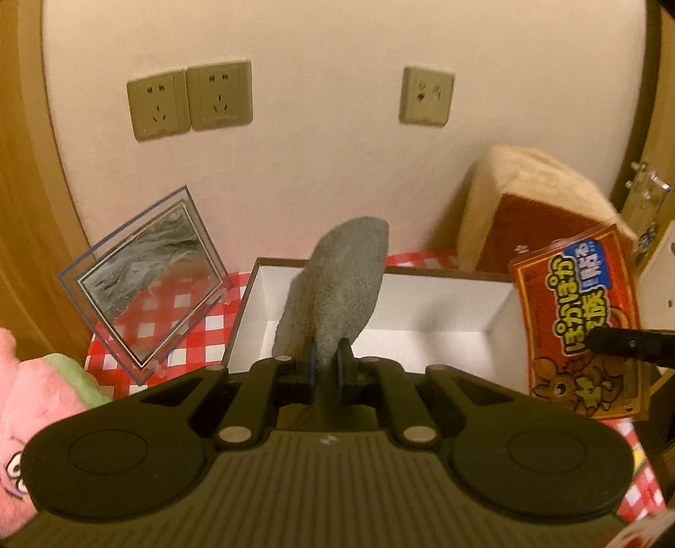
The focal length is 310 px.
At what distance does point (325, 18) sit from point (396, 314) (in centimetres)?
41.2

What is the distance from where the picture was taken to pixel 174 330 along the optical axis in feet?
1.29

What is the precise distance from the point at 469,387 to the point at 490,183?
1.227 ft

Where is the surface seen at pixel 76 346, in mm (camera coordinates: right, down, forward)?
(-373, 116, 346)

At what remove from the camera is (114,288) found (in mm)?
312

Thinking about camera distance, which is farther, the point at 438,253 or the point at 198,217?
the point at 438,253

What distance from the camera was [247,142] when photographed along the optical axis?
0.41 m

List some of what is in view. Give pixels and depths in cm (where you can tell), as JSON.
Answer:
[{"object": "flat orange printed heat-pack sachet", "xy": [578, 325]}, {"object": "red-and-white checked cloth", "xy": [177, 312], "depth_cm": 40.1}, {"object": "open white cardboard box", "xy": [443, 312], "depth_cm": 41.1}]

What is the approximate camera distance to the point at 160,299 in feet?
1.23

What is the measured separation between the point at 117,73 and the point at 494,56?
0.57 metres

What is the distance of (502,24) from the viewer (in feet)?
1.11

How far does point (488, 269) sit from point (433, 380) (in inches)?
13.74

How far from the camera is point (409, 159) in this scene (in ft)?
1.56

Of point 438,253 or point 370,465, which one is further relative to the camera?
point 438,253

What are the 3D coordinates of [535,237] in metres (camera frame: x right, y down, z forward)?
(0.257, -0.039, 0.329)

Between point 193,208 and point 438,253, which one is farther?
point 438,253

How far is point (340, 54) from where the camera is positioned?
0.35 metres

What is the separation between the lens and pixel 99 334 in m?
0.29
